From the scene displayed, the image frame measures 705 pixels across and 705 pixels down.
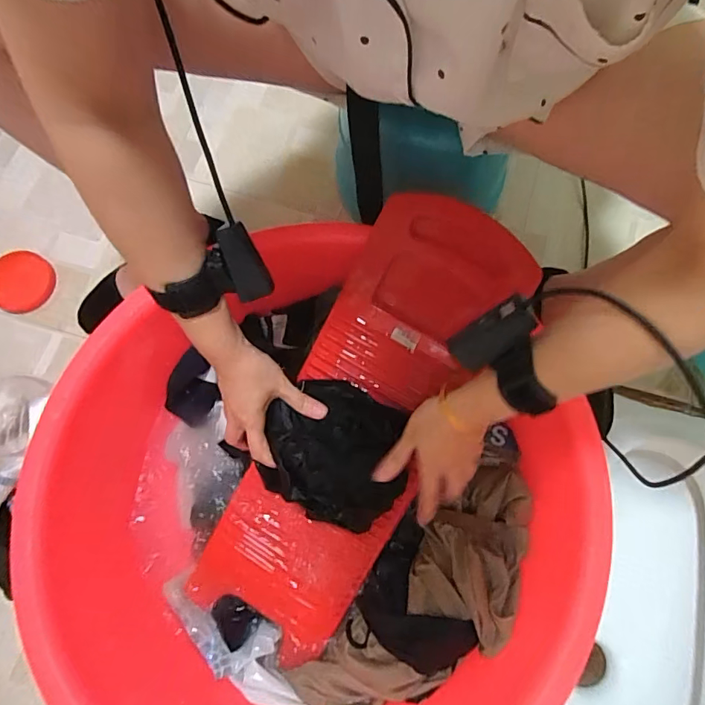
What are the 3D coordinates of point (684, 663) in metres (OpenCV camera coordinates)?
(0.517, 0.481, 0.703)

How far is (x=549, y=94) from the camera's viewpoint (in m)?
0.33

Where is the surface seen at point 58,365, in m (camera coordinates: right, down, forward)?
(-0.437, 0.016, 0.729)

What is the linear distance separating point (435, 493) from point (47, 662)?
1.296 feet

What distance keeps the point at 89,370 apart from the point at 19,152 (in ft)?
1.63

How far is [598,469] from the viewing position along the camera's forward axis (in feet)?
1.53

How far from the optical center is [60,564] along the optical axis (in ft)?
1.66

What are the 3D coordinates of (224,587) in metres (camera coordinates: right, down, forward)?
(-0.152, 0.282, 0.586)

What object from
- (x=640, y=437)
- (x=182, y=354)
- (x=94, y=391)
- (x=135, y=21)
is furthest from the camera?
(x=640, y=437)

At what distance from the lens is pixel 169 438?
0.65 meters

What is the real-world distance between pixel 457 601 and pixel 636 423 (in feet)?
1.47

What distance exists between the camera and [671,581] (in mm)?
766

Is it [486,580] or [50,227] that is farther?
[50,227]

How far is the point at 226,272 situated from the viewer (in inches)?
16.59

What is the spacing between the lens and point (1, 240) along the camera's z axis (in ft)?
2.53

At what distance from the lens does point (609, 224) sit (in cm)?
72.2

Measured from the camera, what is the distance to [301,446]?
49.0 cm

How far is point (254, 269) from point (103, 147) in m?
0.15

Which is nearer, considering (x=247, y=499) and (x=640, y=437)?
(x=247, y=499)

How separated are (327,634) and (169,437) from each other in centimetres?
31.9

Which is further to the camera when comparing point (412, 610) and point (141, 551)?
point (141, 551)

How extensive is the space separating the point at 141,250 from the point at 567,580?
496mm

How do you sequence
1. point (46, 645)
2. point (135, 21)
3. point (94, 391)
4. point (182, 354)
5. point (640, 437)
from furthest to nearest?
point (640, 437) → point (182, 354) → point (94, 391) → point (46, 645) → point (135, 21)
